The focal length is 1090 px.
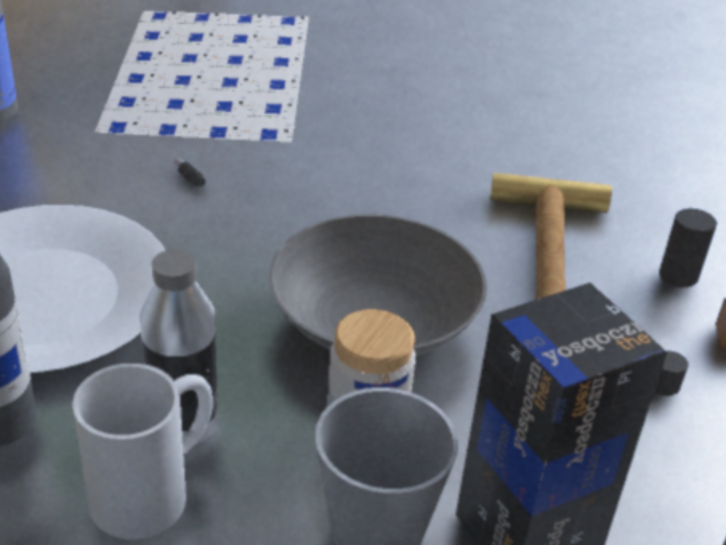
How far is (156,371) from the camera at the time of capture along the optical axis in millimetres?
722

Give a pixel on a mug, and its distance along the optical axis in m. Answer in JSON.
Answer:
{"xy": [141, 464], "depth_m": 0.690}

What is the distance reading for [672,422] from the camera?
859 millimetres

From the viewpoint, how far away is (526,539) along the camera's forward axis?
69.2 centimetres

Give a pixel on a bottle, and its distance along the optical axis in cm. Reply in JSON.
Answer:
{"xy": [180, 331], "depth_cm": 73.7}

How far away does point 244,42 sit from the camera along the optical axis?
131.9cm

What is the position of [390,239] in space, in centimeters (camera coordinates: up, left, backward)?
(2.9, -2.3, -97.3)

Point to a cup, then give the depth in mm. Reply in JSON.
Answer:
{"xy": [383, 457], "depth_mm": 759}

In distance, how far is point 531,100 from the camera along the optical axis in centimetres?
124.0

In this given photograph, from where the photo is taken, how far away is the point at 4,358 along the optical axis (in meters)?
0.747

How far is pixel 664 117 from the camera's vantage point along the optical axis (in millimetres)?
1223

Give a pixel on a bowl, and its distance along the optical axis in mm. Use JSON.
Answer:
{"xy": [377, 278], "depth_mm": 967}

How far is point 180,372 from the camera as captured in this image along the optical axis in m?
0.758
